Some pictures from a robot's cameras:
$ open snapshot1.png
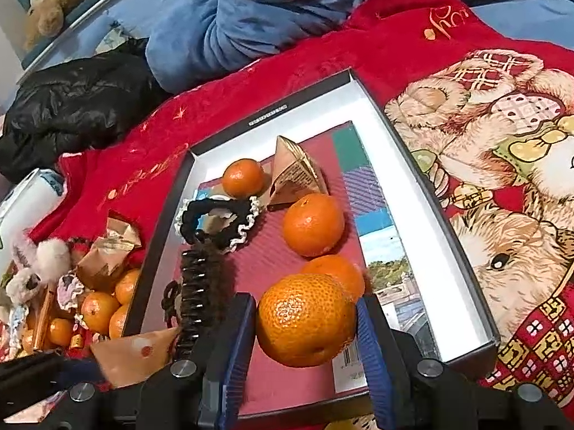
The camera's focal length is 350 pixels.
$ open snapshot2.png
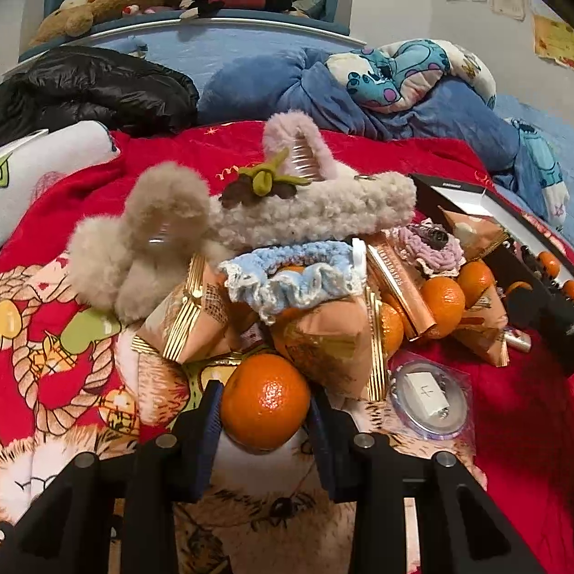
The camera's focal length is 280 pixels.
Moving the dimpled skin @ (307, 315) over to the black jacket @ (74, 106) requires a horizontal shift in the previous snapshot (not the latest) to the left.
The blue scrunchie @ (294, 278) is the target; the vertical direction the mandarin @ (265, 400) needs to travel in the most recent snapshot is up.
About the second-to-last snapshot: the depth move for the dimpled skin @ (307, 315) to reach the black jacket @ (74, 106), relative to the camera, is farther
